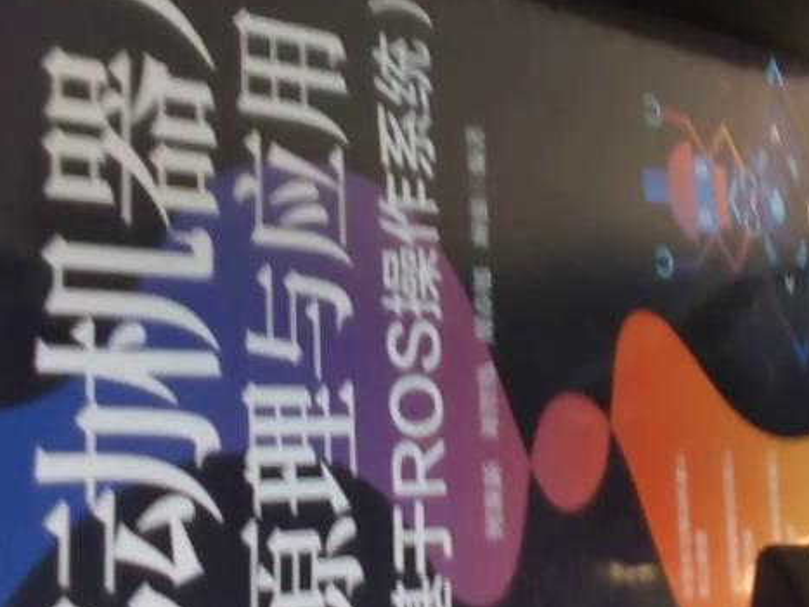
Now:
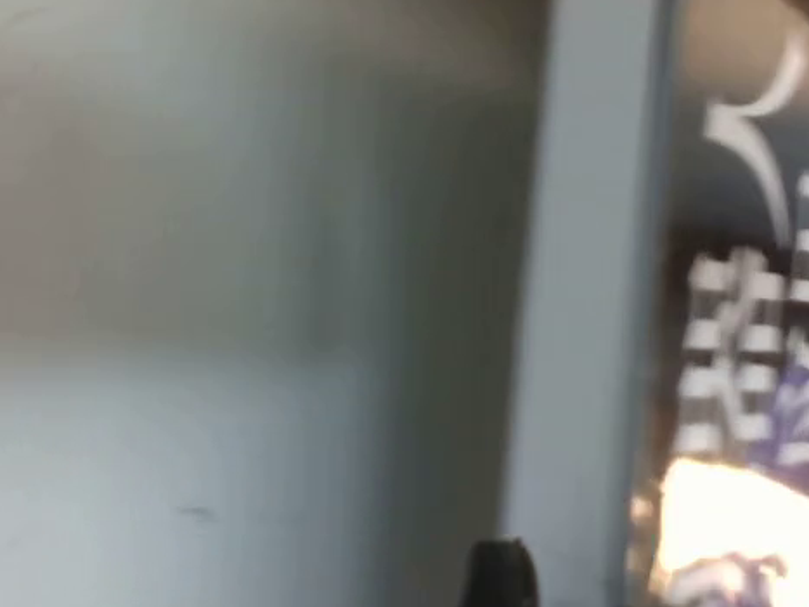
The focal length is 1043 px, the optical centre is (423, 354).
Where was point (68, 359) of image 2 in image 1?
out of view
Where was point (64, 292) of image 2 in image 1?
out of view
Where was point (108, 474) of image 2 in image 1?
out of view
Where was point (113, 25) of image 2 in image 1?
out of view
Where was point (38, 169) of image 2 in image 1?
out of view
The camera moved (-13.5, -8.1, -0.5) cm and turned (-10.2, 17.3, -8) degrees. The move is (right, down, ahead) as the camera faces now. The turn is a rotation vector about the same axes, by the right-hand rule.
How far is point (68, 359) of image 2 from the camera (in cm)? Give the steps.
Match in image 1: out of view, so can't triangulate
Depth: about 15.5 cm
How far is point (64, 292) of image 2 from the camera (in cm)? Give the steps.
Match in image 1: out of view, so can't triangulate
Depth: about 15.4 cm
